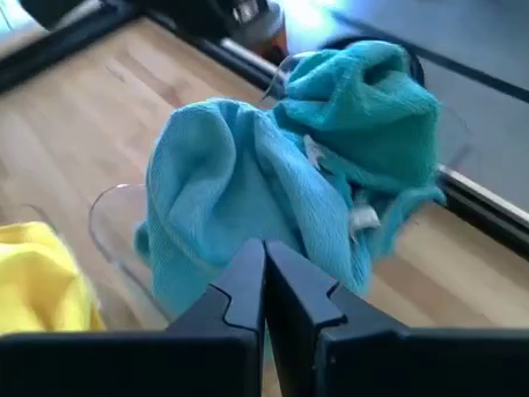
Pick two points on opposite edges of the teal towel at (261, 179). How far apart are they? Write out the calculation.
Physical span ≈ 20.4 cm
Endpoints: (147, 192), (437, 159)
Apparent span = √((437 - 147)² + (192 - 159)²) = 292 px
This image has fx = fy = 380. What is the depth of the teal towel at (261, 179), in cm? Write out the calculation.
Distance = focal length · physical span / apparent span = 380 · 20.4 / 292 = 26.5 cm
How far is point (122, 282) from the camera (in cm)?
35.4
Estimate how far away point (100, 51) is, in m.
0.605
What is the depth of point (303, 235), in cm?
22.2
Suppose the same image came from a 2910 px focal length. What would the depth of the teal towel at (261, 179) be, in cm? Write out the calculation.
Distance = focal length · physical span / apparent span = 2910 · 20.4 / 292 = 203.3 cm
